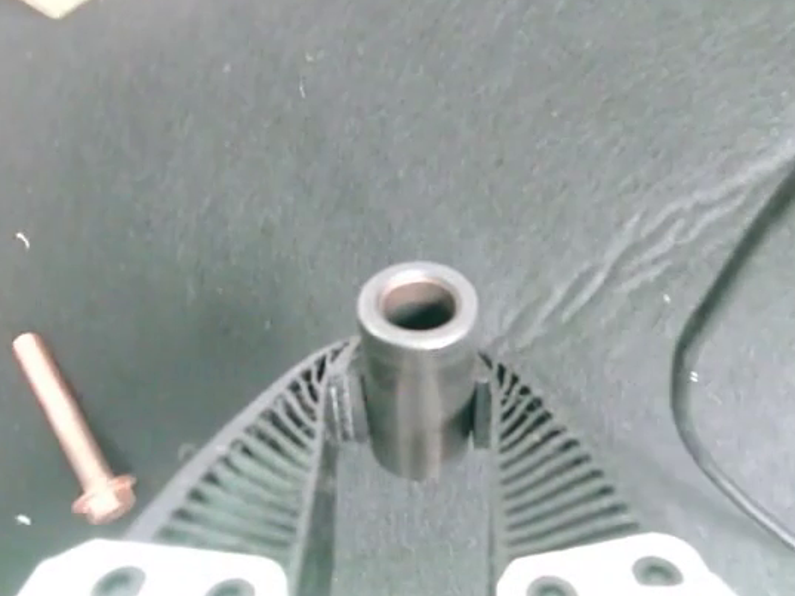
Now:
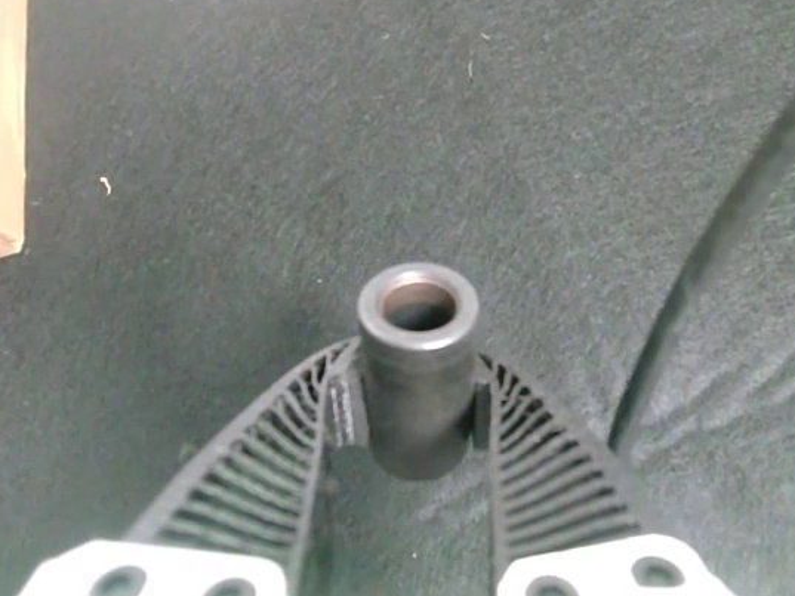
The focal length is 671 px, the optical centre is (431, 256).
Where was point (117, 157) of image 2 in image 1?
[25, 213]
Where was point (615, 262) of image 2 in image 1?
[438, 238]
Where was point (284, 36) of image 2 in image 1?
[139, 79]
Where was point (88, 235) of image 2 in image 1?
[22, 285]
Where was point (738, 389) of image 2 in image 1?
[536, 318]
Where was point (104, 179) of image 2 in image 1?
[20, 235]
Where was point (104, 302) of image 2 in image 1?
[52, 337]
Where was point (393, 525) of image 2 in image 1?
hidden
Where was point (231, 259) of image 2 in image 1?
[145, 285]
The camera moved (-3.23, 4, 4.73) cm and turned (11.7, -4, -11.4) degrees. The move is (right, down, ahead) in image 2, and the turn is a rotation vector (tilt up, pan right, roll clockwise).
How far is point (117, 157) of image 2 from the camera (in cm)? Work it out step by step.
Same point in image 1: (25, 213)
Lens distortion: small
With the camera's turn undone = (25, 213) rotated by (-11.7, 4, 11.4) degrees = (90, 277)
Disparity in y = 277 - 157 = 120 px
Pixels from centre = 277 - 256 = 21 px
Depth = (focal length * move down - pixels from centre * move ahead) / disparity = (671 * 4 - 21 * 4.73) / 120 = (2684 - 99.33) / 120 = 2584.67 / 120 = 21.5 cm
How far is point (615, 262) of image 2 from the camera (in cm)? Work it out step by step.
Same point in image 1: (438, 238)
Lens distortion: small
With the camera's turn undone = (438, 238) rotated by (-11.7, 4, 11.4) degrees = (475, 382)
Disparity in x = 475 - 615 = -140 px
Pixels from centre = 475 - 431 = 44 px
Depth = (focal length * move right - pixels from centre * move ahead) / disparity = (671 * (-3.23) - 44 * 4.73) / (-140) = (-2167.33 - 208.12) / (-140) = -2375.45 / (-140) = 17.0 cm
